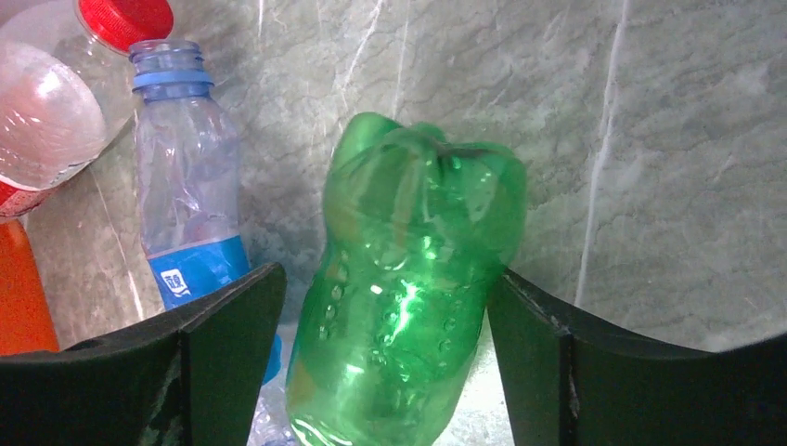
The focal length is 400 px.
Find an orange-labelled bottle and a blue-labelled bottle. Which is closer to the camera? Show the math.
Orange-labelled bottle: at (25, 320), depth ≈ 29.6 cm
Blue-labelled bottle: at (187, 135), depth ≈ 17.3 cm
Comparison: 17.3 < 29.6
Closer: blue-labelled bottle
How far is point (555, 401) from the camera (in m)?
0.081
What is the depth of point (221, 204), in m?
0.166
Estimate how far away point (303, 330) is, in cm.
13.3
